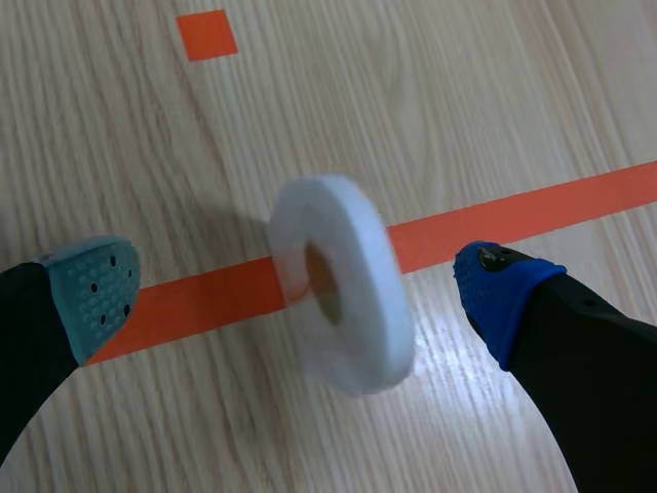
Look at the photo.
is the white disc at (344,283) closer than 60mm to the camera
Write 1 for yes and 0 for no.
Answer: 0
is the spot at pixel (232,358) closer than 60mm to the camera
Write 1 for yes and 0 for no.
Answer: 0
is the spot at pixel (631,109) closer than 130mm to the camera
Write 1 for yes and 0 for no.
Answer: 0
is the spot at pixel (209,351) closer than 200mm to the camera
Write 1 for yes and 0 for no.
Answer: 1
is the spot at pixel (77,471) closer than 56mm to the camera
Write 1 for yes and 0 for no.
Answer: 0
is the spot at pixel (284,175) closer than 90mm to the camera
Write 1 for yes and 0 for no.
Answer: 0
